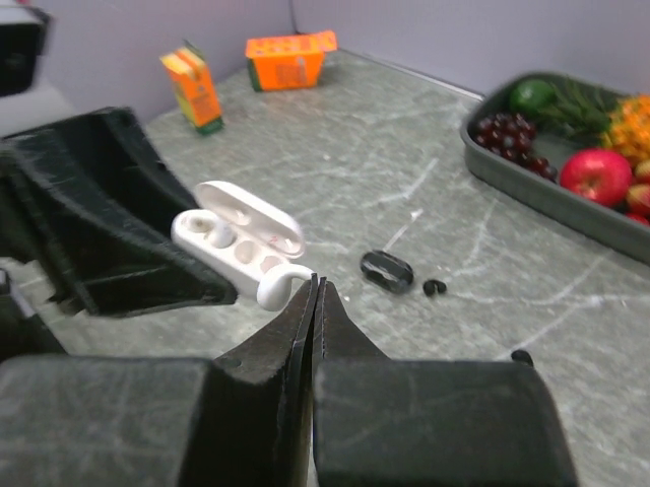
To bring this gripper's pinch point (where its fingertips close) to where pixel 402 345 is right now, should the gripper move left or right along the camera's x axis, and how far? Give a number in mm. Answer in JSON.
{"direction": "right", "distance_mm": 81}

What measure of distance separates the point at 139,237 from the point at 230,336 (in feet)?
0.910

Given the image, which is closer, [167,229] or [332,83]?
[167,229]

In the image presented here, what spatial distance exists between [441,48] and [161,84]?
52.6 centimetres

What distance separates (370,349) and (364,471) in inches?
2.24

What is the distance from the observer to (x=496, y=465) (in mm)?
29

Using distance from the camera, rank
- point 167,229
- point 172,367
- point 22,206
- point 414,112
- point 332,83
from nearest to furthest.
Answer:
point 172,367 < point 22,206 < point 167,229 < point 414,112 < point 332,83

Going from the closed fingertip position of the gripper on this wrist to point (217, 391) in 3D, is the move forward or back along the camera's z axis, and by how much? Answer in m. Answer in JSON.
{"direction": "back", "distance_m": 0.112}

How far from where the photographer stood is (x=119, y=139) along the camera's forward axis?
0.217 metres

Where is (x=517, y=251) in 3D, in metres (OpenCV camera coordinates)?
(0.233, 0.012, 0.500)

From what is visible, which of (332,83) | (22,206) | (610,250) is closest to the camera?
(22,206)

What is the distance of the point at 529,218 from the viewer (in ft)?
1.748

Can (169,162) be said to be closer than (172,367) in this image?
No

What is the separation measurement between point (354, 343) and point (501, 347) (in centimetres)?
39.0

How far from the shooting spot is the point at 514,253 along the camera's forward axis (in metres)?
0.500

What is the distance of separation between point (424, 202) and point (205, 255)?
413 millimetres

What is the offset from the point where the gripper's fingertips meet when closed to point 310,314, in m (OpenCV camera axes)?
(-0.001, 0.001, -0.040)

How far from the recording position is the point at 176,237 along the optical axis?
20.4 centimetres

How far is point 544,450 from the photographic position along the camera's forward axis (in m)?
0.029

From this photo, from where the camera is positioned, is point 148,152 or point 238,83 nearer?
point 148,152

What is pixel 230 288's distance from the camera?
0.669 ft

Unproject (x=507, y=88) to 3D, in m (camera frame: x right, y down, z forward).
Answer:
(0.275, -0.240, 0.624)

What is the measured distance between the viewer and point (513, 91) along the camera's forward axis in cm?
62.6

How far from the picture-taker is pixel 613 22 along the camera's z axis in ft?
1.792

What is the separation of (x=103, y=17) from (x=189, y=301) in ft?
2.068

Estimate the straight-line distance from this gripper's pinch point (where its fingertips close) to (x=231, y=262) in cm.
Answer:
6.8

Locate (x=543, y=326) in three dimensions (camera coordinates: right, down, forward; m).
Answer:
(0.232, 0.093, 0.436)
